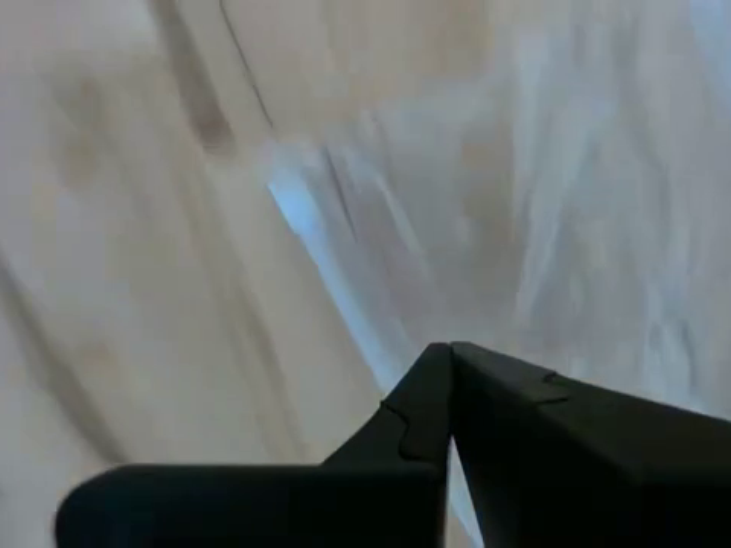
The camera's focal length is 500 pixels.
How far is the spot at x=183, y=49 from where the picture was taken in centimeters? Leave out the unit.
13.7

Tell me how far into the scene the spot at x=98, y=82 sits, measured from the camera. Give it in centimeters. Leave out the unit.
13.9

Which is more close to camera, the spot at x=469, y=390 or the spot at x=235, y=23?
spot at x=469, y=390

